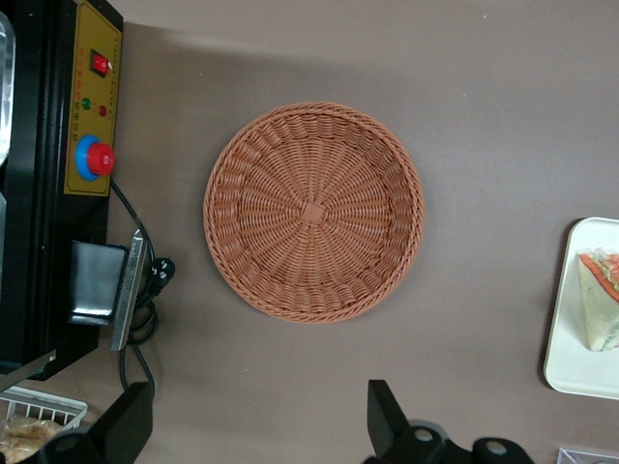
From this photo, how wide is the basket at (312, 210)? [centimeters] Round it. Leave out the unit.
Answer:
29
